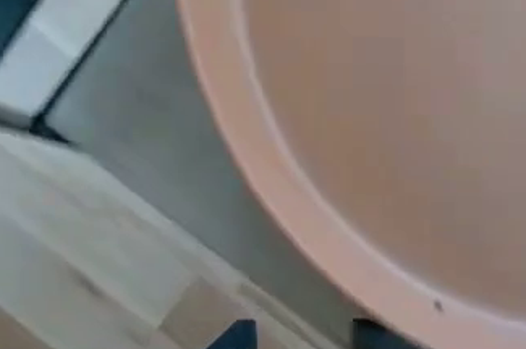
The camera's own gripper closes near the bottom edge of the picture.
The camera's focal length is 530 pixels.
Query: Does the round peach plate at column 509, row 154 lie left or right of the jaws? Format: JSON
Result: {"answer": "right"}
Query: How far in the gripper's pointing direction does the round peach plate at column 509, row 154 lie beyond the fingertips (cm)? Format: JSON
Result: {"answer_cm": 2.2}
